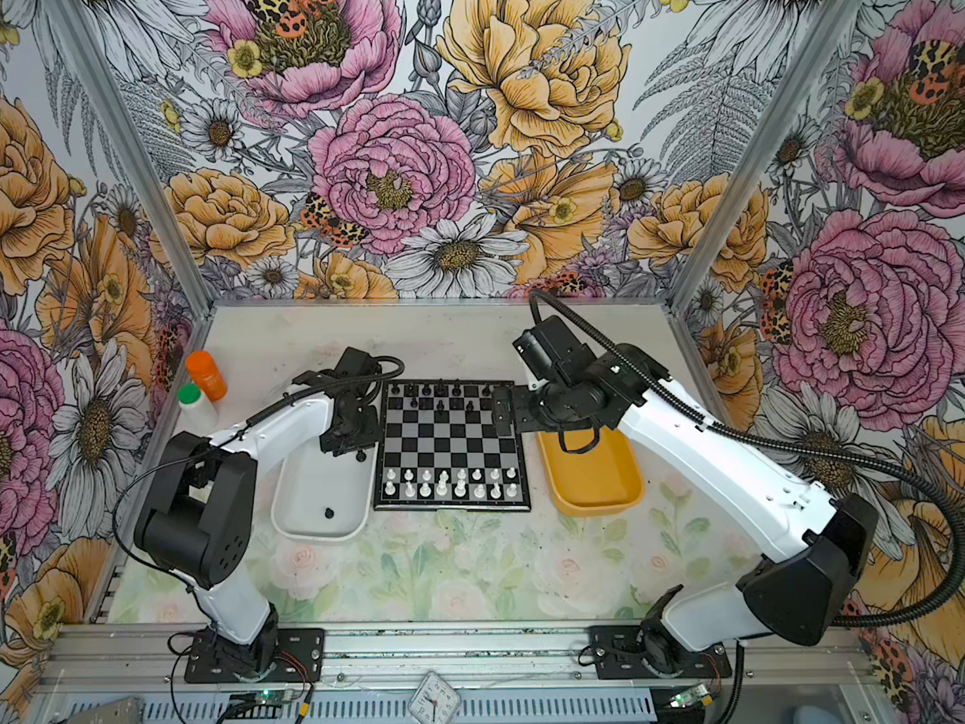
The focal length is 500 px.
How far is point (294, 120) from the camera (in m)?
0.947
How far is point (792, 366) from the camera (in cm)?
90.9
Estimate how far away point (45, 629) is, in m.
0.749
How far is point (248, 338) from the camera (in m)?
1.179
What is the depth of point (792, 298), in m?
0.910
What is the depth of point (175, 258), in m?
1.142
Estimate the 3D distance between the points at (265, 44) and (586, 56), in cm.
55.3
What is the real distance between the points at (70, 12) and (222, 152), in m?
0.294
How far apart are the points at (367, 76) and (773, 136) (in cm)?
76.7
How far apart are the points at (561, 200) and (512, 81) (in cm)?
28.1
